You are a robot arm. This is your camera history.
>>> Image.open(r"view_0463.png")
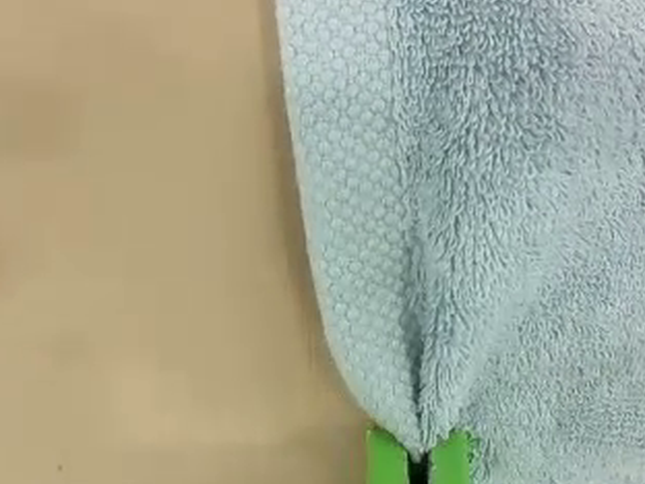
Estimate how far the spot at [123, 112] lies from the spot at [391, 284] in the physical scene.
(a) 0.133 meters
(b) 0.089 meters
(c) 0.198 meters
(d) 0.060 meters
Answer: (d) 0.060 meters
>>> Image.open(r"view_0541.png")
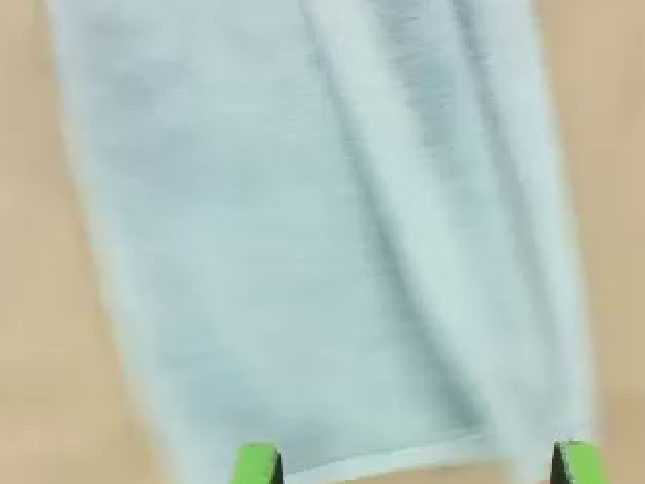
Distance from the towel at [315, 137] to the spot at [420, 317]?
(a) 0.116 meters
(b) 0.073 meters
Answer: (b) 0.073 meters
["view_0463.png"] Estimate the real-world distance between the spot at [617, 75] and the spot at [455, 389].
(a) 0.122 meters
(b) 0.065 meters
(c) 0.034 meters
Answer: (b) 0.065 meters
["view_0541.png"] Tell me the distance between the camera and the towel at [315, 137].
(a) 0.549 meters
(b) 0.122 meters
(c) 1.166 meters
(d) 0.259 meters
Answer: (d) 0.259 meters
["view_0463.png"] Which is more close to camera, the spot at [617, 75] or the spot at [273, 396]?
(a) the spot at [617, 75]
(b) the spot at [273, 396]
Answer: (a) the spot at [617, 75]
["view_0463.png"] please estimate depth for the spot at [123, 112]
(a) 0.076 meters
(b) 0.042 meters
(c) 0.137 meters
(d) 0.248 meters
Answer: (c) 0.137 meters
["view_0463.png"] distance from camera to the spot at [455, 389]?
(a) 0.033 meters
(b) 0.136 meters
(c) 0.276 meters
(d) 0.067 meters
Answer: (b) 0.136 meters
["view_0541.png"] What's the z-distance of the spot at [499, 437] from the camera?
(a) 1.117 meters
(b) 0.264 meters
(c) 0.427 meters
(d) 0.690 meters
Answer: (b) 0.264 meters
